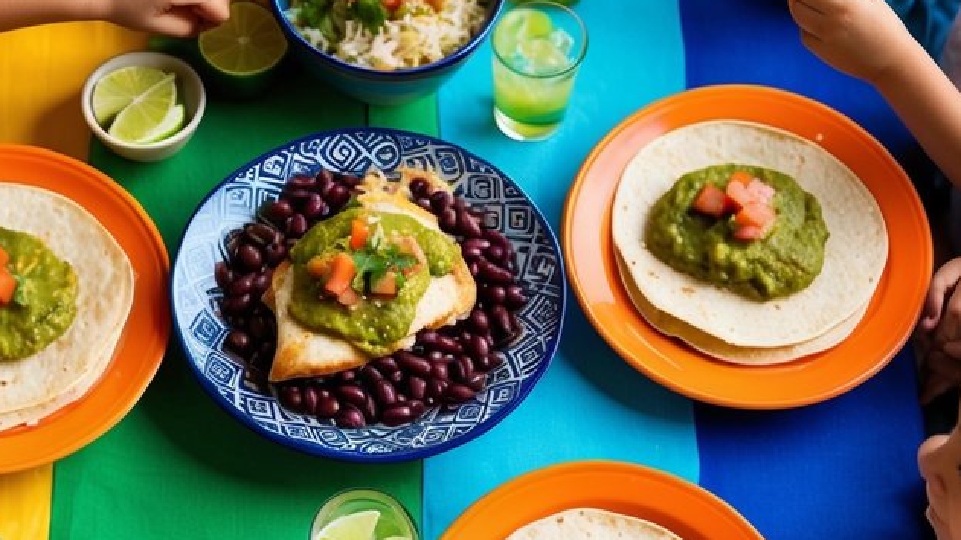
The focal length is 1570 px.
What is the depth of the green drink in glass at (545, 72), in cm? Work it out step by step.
Edges: (538, 3), (538, 140)
True size ≈ 22.3 cm
Size in pixels = 140 - 3 = 137 px
Depth = focal length * true size / size in pixels = 1570 * 22.3 / 137 = 255.6 cm
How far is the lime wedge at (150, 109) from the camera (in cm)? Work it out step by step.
Edges: (107, 135), (177, 75)
True size ≈ 14.8 cm
Size in pixels = sqrt((177 - 107)^2 + (135 - 75)^2) = 92 px
Depth = focal length * true size / size in pixels = 1570 * 14.8 / 92 = 252.6 cm
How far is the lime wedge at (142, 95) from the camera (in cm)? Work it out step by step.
Edges: (89, 100), (181, 100)
True size ≈ 15.0 cm
Size in pixels = 181 - 89 = 92 px
Depth = focal length * true size / size in pixels = 1570 * 15.0 / 92 = 256.0 cm
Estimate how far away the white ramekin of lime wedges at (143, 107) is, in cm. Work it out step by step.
Edges: (80, 104), (206, 104)
True size ≈ 20.3 cm
Size in pixels = 206 - 80 = 126 px
Depth = focal length * true size / size in pixels = 1570 * 20.3 / 126 = 252.9 cm
